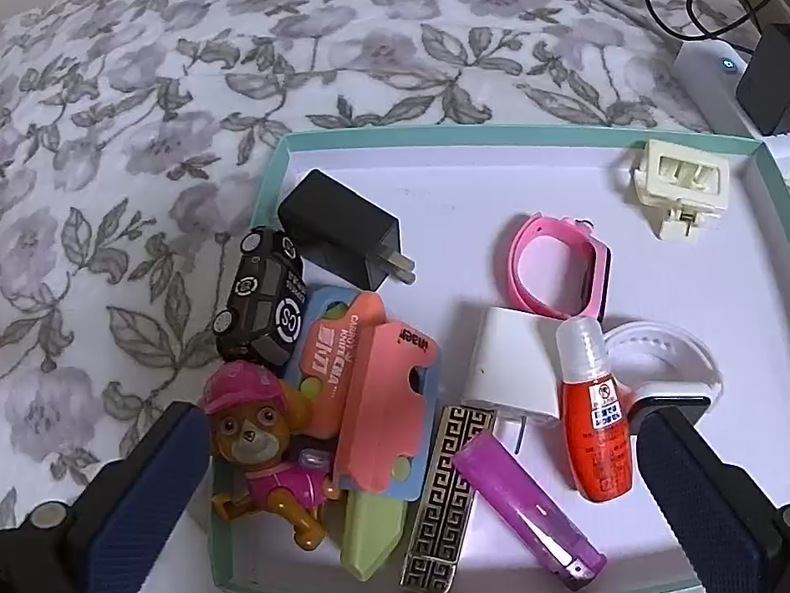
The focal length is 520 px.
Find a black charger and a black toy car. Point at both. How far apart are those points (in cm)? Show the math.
Black charger: at (339, 226), depth ≈ 22.8 cm
Black toy car: at (258, 293), depth ≈ 21.0 cm
Difference across the image ≈ 4.4 cm
Depth difference = 22.8 - 21.0 = 1.8 cm
Total distance = √(difference across the image² + depth difference²) = √(4.4² + 1.8²) = 4.8 cm
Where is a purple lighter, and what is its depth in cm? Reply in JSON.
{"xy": [530, 510], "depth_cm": 18.0}
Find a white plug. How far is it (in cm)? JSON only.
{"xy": [506, 365], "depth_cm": 20.2}
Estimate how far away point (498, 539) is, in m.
0.190
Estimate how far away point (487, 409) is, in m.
0.205
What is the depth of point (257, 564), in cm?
18.8
